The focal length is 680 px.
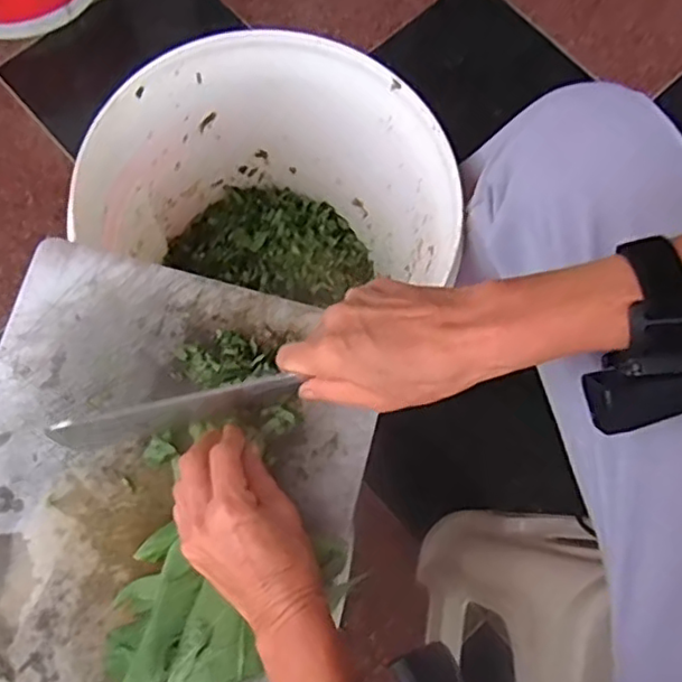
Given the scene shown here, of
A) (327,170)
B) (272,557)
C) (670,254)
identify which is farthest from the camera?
(327,170)

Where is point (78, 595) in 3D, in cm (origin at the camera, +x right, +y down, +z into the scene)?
(-17.7, 17.1, 44.6)

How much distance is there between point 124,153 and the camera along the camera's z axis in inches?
23.55

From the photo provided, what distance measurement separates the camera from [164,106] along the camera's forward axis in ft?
2.00

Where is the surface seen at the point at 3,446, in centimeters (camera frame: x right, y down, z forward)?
(-23.8, 7.4, 46.3)

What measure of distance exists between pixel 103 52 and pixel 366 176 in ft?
2.09

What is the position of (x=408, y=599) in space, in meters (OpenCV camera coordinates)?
(0.074, 0.290, 0.774)

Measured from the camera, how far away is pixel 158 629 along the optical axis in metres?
0.41

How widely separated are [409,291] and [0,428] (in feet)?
1.00

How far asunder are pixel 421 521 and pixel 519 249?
44.2cm

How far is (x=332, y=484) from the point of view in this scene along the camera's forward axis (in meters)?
0.48

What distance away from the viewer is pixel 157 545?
17.53 inches

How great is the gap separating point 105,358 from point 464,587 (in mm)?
421

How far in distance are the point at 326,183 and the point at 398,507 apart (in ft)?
1.26

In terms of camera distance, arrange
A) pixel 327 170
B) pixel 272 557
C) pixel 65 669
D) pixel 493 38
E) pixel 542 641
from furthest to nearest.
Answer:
pixel 493 38, pixel 327 170, pixel 542 641, pixel 65 669, pixel 272 557

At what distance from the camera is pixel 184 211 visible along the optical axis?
2.548ft

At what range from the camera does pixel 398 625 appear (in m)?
0.77

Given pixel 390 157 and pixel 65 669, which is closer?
pixel 65 669

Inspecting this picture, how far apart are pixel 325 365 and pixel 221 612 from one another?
0.18m

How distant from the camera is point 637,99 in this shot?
0.42 m

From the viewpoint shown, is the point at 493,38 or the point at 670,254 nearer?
the point at 670,254

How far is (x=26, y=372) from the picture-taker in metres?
0.48

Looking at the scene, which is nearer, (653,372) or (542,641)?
(653,372)
